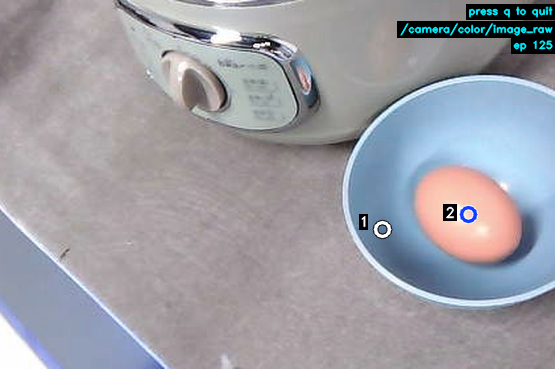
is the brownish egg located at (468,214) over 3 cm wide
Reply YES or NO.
YES.
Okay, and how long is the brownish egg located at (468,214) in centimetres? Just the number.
5.9
